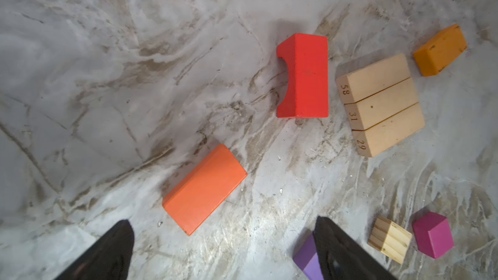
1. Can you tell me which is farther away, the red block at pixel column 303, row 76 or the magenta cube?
magenta cube
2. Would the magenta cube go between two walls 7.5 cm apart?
Yes
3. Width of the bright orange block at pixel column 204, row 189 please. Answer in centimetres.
3.2
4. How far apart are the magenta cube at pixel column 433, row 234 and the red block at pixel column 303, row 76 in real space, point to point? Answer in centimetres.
21.1
